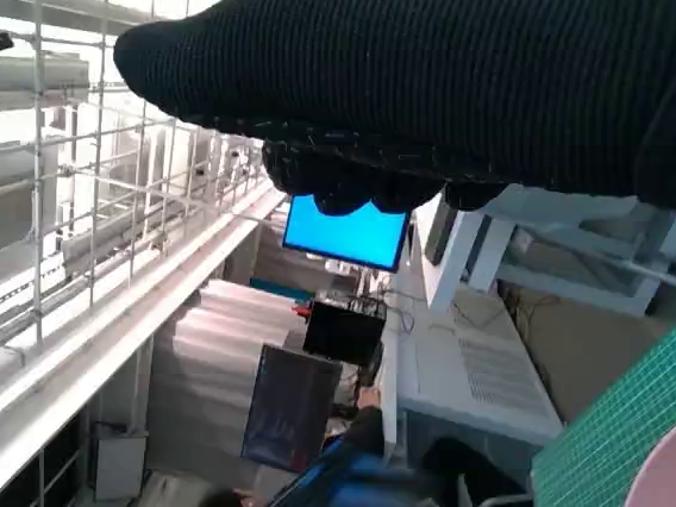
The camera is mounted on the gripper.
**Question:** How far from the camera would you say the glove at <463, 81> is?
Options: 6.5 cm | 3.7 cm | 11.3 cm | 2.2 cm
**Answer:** 6.5 cm

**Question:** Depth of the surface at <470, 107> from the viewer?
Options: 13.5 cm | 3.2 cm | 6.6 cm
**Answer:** 6.6 cm

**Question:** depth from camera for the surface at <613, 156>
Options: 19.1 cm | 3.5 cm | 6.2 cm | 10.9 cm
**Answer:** 6.2 cm

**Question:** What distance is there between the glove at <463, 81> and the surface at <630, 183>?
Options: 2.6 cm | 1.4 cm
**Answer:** 2.6 cm

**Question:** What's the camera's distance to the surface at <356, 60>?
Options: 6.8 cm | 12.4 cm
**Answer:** 6.8 cm

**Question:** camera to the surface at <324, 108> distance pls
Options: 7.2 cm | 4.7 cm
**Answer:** 7.2 cm

